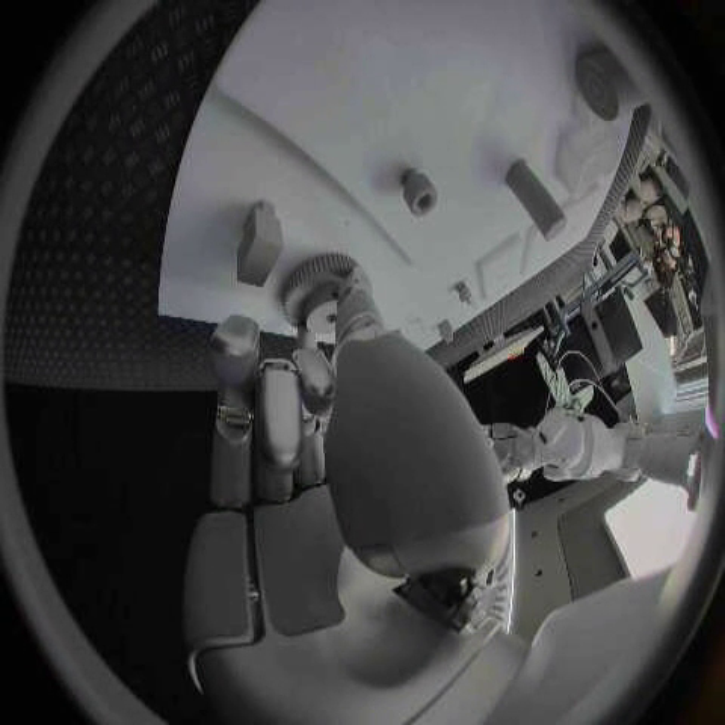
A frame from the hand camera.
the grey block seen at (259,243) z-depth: 6 cm
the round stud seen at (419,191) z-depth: 7 cm
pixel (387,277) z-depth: 15 cm
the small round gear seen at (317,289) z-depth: 12 cm
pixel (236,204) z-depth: 7 cm
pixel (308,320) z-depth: 14 cm
